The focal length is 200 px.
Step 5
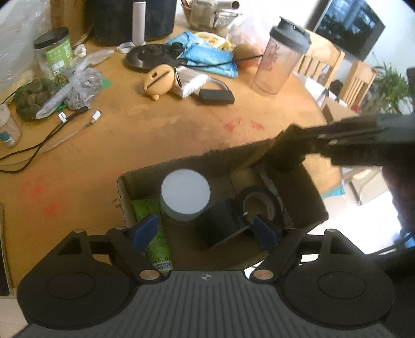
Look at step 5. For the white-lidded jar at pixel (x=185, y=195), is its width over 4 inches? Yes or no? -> no
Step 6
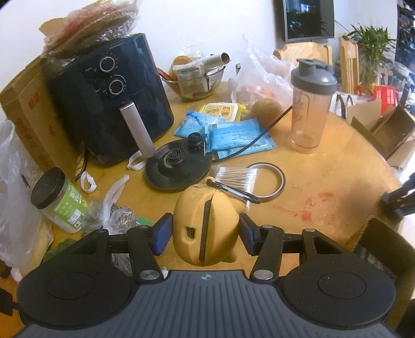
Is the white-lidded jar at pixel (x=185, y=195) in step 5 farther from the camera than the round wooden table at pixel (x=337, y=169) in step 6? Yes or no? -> no
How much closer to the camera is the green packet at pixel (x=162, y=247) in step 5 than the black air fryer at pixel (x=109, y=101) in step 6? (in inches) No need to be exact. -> 5 inches
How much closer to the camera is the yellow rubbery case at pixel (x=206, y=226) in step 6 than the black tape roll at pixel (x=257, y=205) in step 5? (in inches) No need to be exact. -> 6 inches
